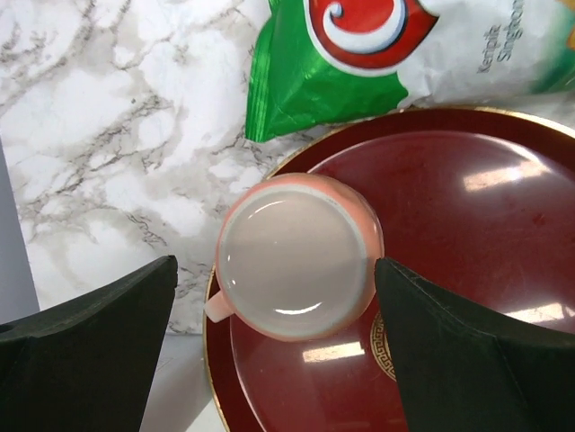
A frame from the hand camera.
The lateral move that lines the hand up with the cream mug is 0.4 in to the right.
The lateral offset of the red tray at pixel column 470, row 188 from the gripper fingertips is 4.8 in to the right.
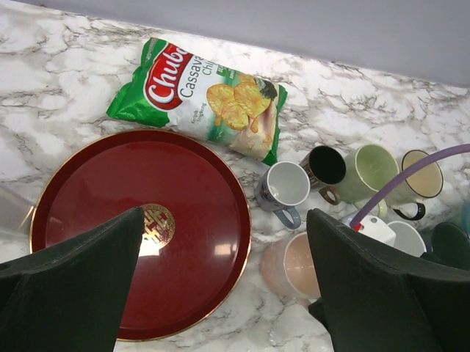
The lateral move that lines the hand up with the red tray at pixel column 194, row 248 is 2.3 in to the left.
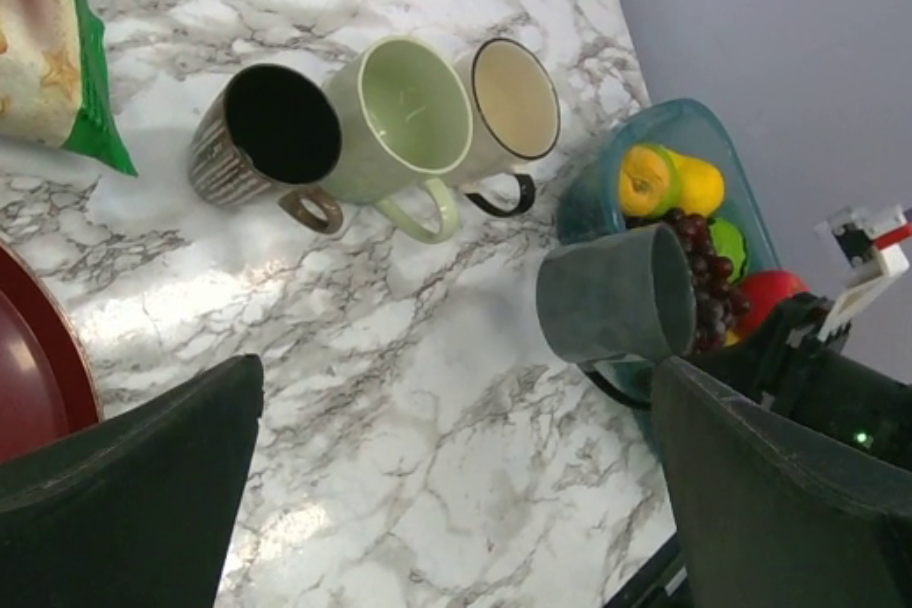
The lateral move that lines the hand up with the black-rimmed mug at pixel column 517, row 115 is 1.2 in to the right.
